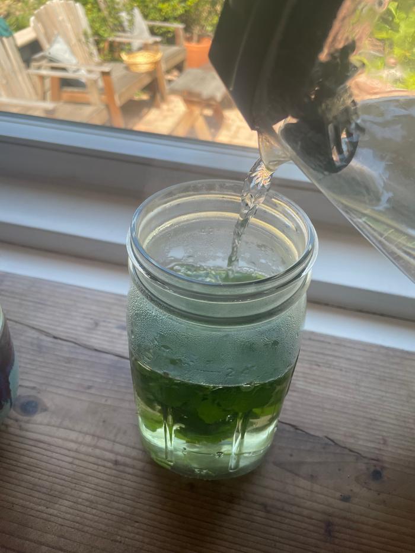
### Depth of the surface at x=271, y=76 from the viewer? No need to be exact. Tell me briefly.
That's 32 centimetres.

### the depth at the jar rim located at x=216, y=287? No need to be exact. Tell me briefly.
35 centimetres.

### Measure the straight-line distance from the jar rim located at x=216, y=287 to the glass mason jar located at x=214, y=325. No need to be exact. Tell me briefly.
approx 2 centimetres

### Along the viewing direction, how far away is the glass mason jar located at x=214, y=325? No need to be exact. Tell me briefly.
Roughly 37 centimetres.

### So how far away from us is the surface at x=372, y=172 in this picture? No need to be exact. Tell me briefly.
It's 34 centimetres away.

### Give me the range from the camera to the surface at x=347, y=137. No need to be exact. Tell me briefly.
It's roughly 33 centimetres from the lens.

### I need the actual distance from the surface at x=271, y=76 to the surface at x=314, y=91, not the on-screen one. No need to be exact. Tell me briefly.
Best guess: 2 centimetres.

